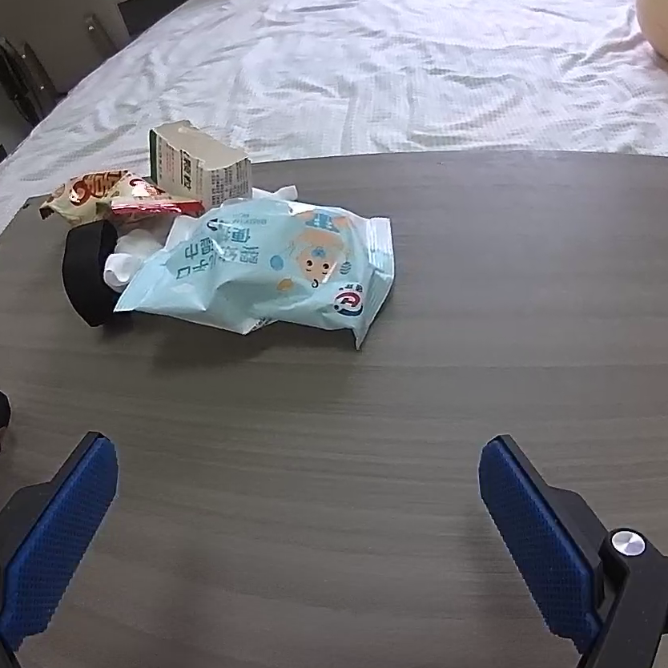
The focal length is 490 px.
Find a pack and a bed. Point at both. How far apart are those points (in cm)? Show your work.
Pack: pixel (267, 274), depth: about 19.0 cm
Bed: pixel (380, 42), depth: about 67.4 cm
Offset in the image plane: about 41.6 cm
Depth offset = 67.4 - 19.0 = 48.4 cm
Distance = sqrt(offset in the image plane^2 + depth offset^2) = sqrt(41.6^2 + 48.4^2) = 63.8 cm
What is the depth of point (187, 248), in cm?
20.5
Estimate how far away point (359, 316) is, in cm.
18.7
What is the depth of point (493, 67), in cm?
55.0
